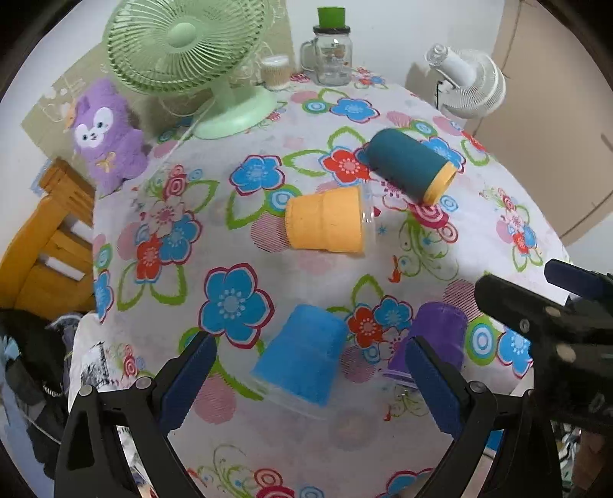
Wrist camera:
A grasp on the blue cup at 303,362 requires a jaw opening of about 5.4 cm.
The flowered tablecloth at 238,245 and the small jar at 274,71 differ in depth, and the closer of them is the flowered tablecloth.
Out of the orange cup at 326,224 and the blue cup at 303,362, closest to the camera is the blue cup.
